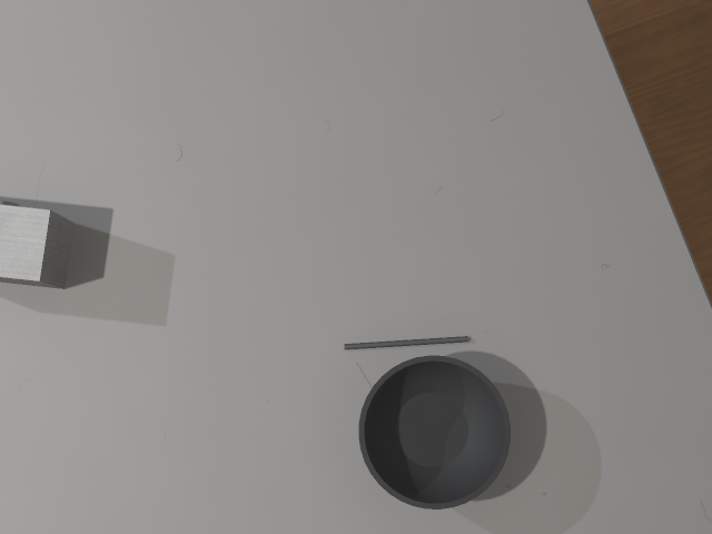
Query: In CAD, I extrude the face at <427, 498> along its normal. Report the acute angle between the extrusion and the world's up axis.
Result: 71°.
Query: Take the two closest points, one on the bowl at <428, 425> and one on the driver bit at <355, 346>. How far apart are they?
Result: 18 mm.
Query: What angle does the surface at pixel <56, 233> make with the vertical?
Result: 0°.
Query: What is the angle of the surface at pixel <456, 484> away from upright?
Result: 31°.
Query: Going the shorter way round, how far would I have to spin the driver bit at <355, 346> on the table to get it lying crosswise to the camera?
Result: 4°.
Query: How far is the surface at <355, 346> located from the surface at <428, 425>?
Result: 60 mm.
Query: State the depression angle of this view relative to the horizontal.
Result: 83°.
